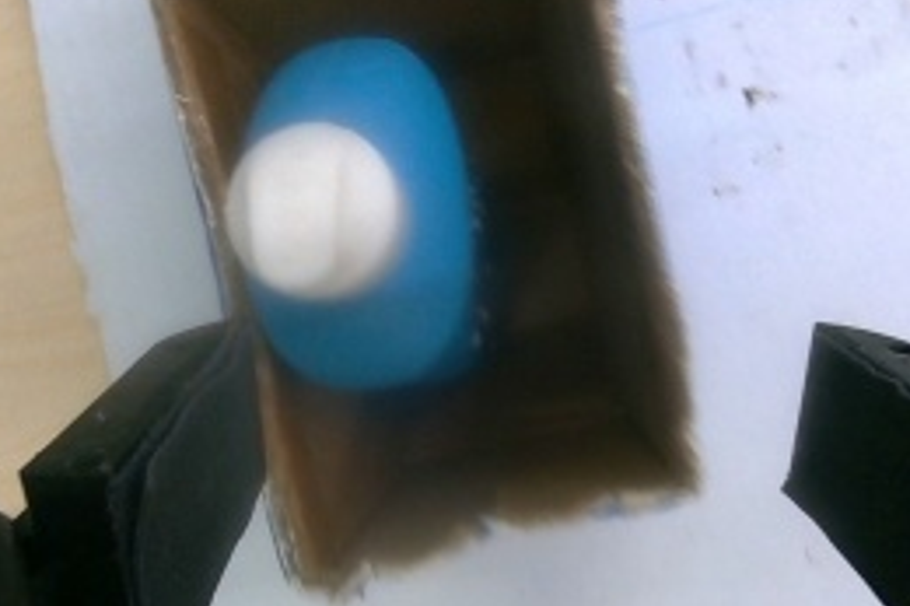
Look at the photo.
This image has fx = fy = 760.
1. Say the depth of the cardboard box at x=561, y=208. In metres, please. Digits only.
0.324
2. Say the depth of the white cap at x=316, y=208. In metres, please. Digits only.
0.133
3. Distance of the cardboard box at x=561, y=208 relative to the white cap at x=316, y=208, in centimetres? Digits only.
20.6
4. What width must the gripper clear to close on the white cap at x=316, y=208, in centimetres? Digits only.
3.2
